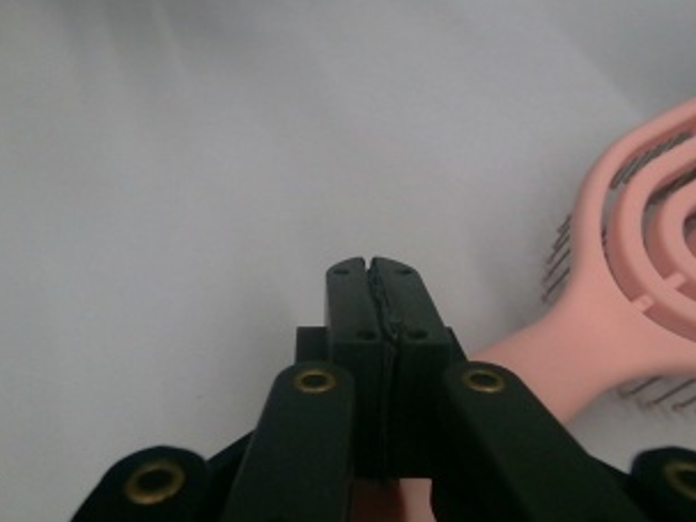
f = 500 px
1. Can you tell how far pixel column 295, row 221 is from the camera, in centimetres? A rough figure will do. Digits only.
15
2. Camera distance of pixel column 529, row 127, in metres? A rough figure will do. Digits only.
0.18
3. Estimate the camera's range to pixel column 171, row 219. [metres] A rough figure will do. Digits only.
0.15
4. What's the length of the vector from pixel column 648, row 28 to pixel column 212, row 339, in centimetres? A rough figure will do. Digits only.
23
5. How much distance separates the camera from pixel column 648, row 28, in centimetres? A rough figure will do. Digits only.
23
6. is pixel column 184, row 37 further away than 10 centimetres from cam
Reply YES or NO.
YES.
